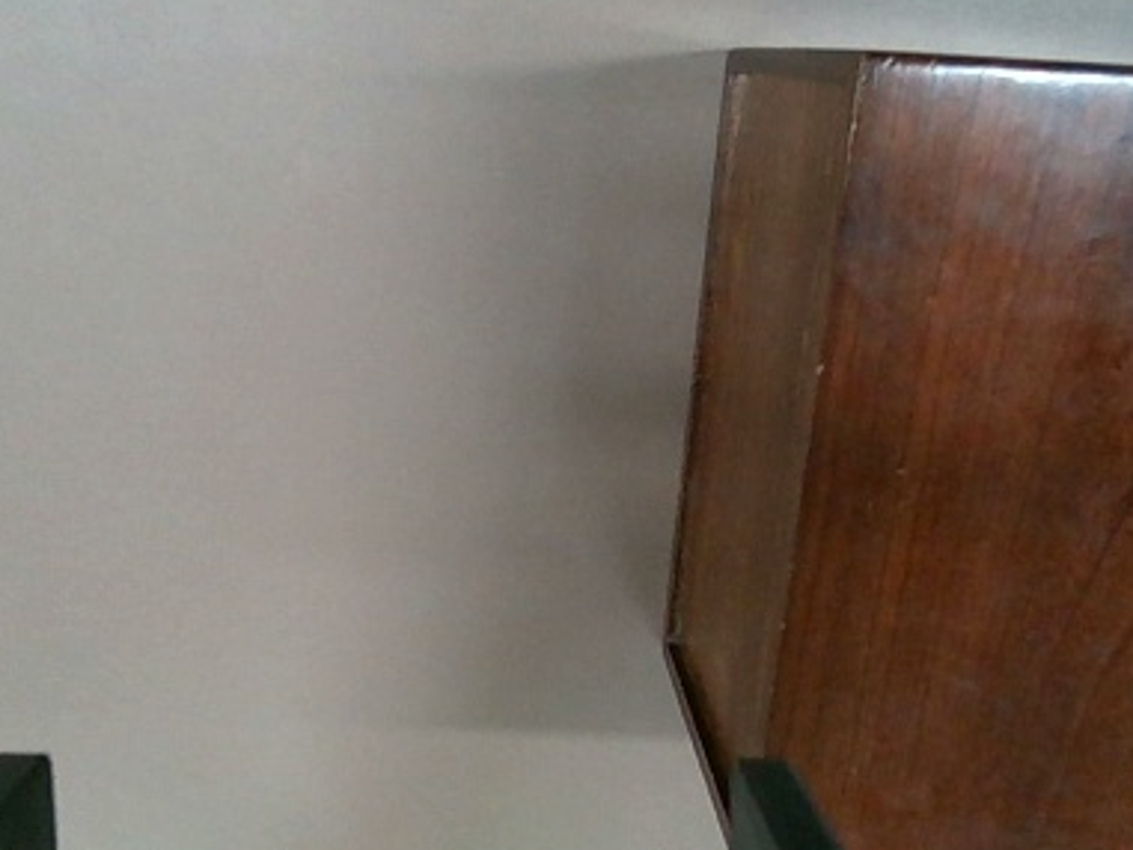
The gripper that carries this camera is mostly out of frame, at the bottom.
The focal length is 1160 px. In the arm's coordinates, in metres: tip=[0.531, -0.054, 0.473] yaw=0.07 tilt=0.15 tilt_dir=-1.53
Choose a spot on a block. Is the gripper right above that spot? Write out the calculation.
Block: pixel (1039, 563)
Going straight down, the gripper lands at: (447, 287)
Offset right in the image ≈ 0.231 m
Offset up in the image ≈ -0.079 m
Image right, in the arm's axes = (cos(yaw), sin(yaw)) = (cos(0.07), sin(0.07)) = (0.998, 0.070)
Image up, in the arm's axes = (-sin(yaw), cos(yaw)) = (-0.070, 0.998)
Move = offset right · image right + offset up · image up = 0.231 · (0.998, 0.070) + (-0.079) · (-0.070, 0.998) = (0.236, -0.063) m
New position = tip + move = (0.531, -0.054) + (0.236, -0.063) = (0.767, -0.117) m
Distance to move = √(0.236² + (-0.063)²) = 0.244 m
Lined up (within 0.02 m)? 0.244 ≥ 0.02, so no
